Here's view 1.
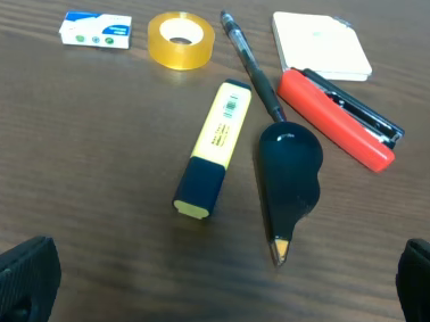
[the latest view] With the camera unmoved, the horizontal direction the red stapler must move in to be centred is left.
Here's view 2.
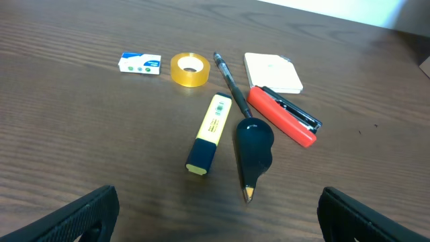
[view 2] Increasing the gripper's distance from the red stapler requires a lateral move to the left.
